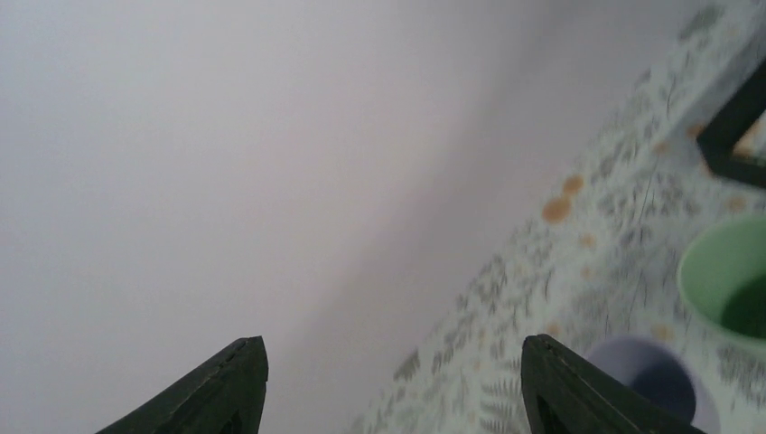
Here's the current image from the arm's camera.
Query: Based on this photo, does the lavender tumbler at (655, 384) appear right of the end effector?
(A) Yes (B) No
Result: A
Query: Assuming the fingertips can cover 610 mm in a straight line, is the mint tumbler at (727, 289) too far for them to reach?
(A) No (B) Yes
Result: A
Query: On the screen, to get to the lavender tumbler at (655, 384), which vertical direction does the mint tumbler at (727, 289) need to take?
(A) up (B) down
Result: B
